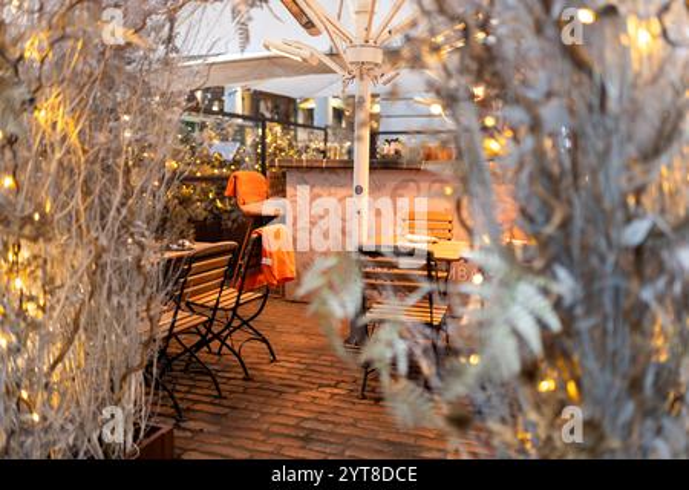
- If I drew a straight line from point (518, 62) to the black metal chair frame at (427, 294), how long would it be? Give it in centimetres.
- distance from point (518, 62) to the black metal chair frame at (427, 294) is roughly 226.0 centimetres
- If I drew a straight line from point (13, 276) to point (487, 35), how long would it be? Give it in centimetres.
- distance from point (13, 276) to point (487, 35) is roughly 208.5 centimetres
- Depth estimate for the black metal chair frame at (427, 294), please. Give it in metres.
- Relative to the camera, the black metal chair frame at (427, 294) sits at a depth of 5.073 metres.
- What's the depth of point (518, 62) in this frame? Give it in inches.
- Measured from the camera, point (518, 62) is 117.7 inches away.
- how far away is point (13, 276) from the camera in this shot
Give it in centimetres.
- Seen from the camera, point (13, 276) lies at a depth of 369.8 centimetres.
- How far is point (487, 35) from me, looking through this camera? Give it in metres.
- Seen from the camera, point (487, 35) lies at a depth of 3.043 metres.
